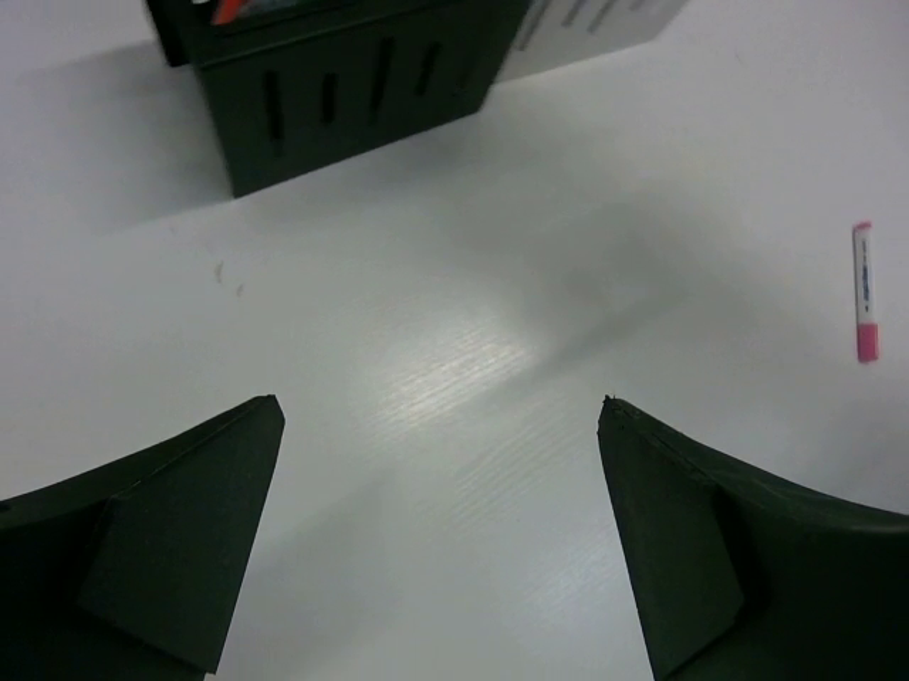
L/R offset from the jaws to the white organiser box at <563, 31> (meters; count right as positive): 0.082
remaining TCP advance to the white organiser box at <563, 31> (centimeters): 33.6
